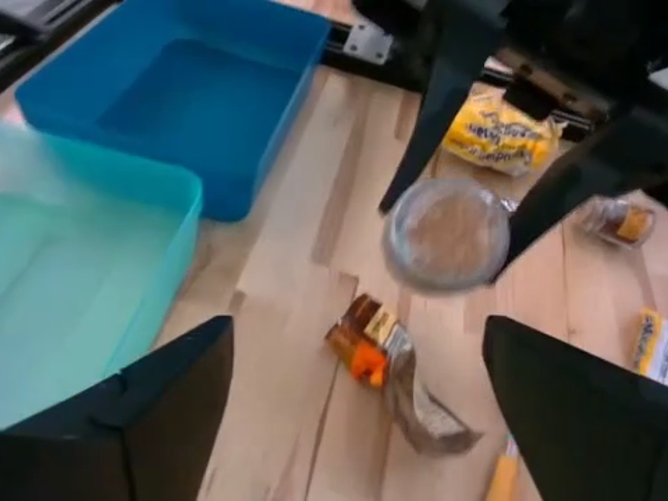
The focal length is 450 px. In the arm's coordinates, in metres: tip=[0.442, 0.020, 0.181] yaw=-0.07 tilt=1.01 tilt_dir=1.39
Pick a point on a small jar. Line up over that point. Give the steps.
Small jar: pixel (446, 237)
Where the gripper would land: (282, 486)
Offset right in the picture ≈ 0.030 m
Offset up in the picture ≈ 0.036 m
Picture right, in the arm's axes = (cos(yaw), sin(yaw)) = (cos(-0.07), sin(-0.07)) = (0.998, -0.070)
Picture up, in the arm's axes = (-sin(yaw), cos(yaw)) = (0.070, 0.998)
Move = offset right × picture right + offset up × picture up = 0.030 × (0.998, -0.070) + 0.036 × (0.070, 0.998) = (0.032, 0.034) m
Goal = tip + move = (0.442, 0.020) + (0.032, 0.034) = (0.474, 0.054) m
Distance to move = √(0.032² + 0.034²) = 0.047 m
Lined up to begin with (within 0.02 m)? 0.047 ≥ 0.02, so no
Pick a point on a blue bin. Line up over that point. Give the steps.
Blue bin: pixel (176, 85)
Where the gripper would land: (282, 486)
Offset right in the picture ≈ -0.130 m
Offset up in the picture ≈ 0.368 m
Picture right, in the arm's axes = (cos(yaw), sin(yaw)) = (cos(-0.07), sin(-0.07)) = (0.998, -0.070)
Picture up, in the arm's axes = (-sin(yaw), cos(yaw)) = (0.070, 0.998)
Move = offset right × picture right + offset up × picture up = -0.130 × (0.998, -0.070) + 0.368 × (0.070, 0.998) = (-0.104, 0.376) m
Goal = tip + move = (0.442, 0.020) + (-0.104, 0.376) = (0.338, 0.396) m
Distance to move = √((-0.104)² + 0.376²) = 0.390 m
Lined up to begin with (within 0.02 m)? 0.390 ≥ 0.02, so no
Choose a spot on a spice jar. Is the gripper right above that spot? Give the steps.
Spice jar: pixel (615, 217)
Where the gripper would land: (282, 486)
Offset right in the picture ≈ 0.299 m
Offset up in the picture ≈ 0.230 m
Picture right, in the arm's axes = (cos(yaw), sin(yaw)) = (cos(-0.07), sin(-0.07)) = (0.998, -0.070)
Picture up, in the arm's axes = (-sin(yaw), cos(yaw)) = (0.070, 0.998)
Move = offset right × picture right + offset up × picture up = 0.299 × (0.998, -0.070) + 0.230 × (0.070, 0.998) = (0.315, 0.209) m
Goal = tip + move = (0.442, 0.020) + (0.315, 0.209) = (0.757, 0.229) m
Distance to move = √(0.315² + 0.209²) = 0.378 m
Lined up (within 0.02 m)? 0.378 ≥ 0.02, so no
